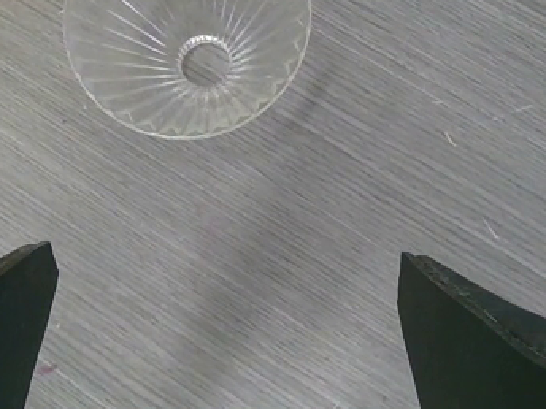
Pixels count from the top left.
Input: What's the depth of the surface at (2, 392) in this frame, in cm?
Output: 11.7 centimetres
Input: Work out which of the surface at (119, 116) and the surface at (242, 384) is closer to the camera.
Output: The surface at (119, 116)
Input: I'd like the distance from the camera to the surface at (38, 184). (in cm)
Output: 31.0 centimetres
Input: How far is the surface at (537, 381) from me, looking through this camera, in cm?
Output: 8.5 centimetres
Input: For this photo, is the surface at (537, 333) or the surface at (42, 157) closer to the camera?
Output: The surface at (537, 333)
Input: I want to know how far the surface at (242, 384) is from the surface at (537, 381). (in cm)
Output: 23.2 centimetres
